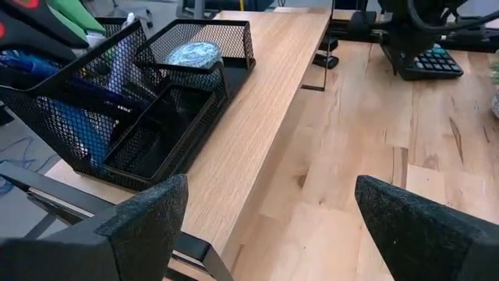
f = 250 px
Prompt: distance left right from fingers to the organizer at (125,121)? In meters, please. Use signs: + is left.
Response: 0.120

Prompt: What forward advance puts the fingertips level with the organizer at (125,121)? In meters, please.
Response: 0.116

